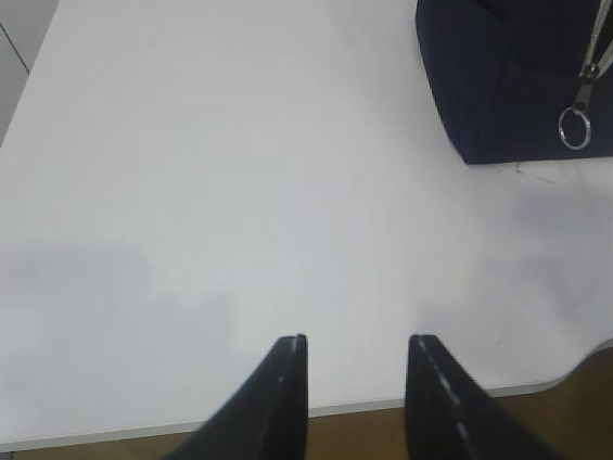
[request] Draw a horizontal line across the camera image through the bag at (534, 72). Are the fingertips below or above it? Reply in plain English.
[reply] In the camera image, the fingertips are below the bag at (534, 72).
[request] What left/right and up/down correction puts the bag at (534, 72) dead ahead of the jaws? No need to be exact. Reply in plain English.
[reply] 12 centimeters right and 5 centimeters up to line up with the bag at (534, 72).
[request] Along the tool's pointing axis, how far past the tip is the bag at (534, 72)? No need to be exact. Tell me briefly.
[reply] 28 centimeters in the pointing direction.
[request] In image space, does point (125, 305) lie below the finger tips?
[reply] No.
